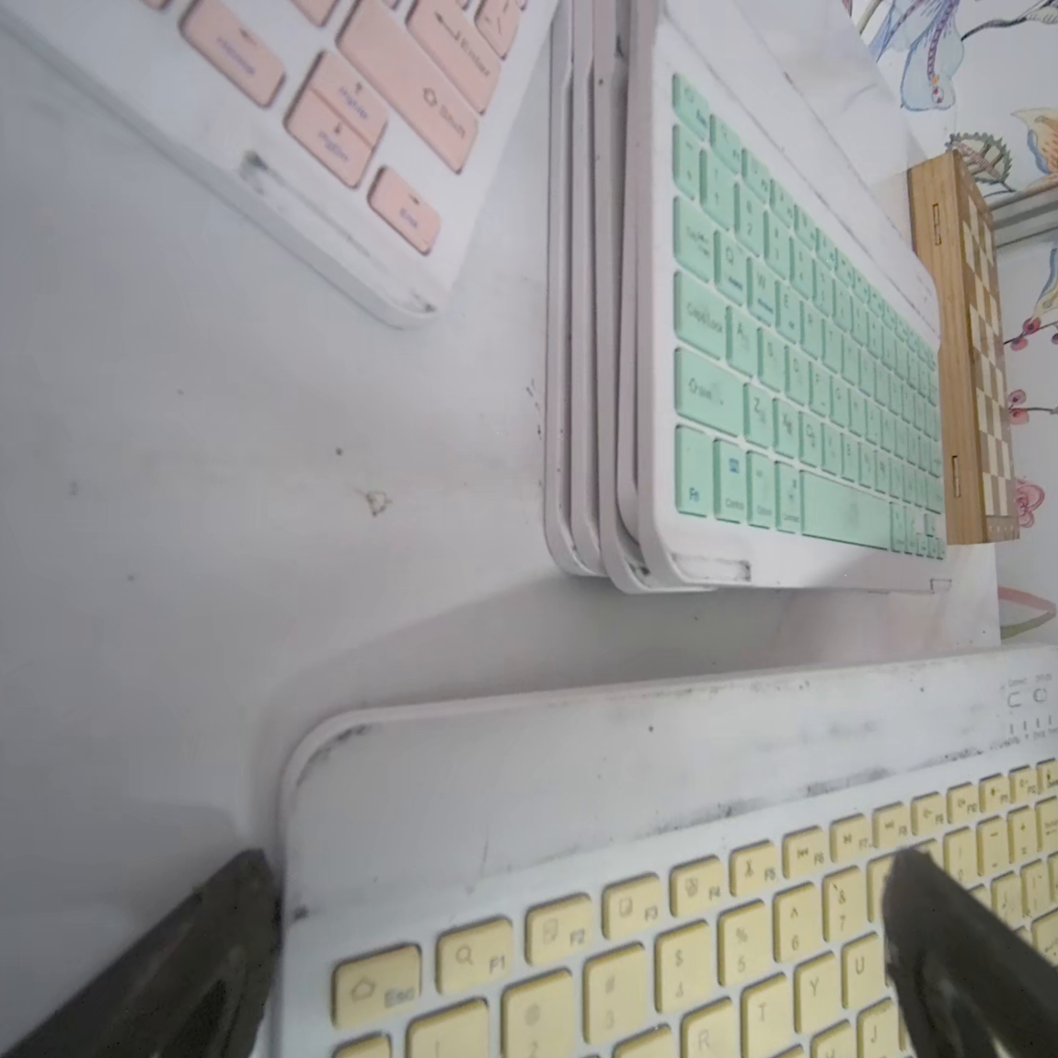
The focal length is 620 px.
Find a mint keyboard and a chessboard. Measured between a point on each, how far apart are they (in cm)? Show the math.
Mint keyboard: at (804, 373), depth ≈ 18.9 cm
Chessboard: at (951, 216), depth ≈ 40.3 cm
Offset across the image ≈ 22.8 cm
Depth offset = 40.3 − 18.9 = 21.4 cm
Total distance = √(offset across the image² + depth offset²) = √(22.8² + 21.4²) = 31.3 cm
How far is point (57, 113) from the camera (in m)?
0.083
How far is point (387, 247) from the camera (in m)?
0.115
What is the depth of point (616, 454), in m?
0.140
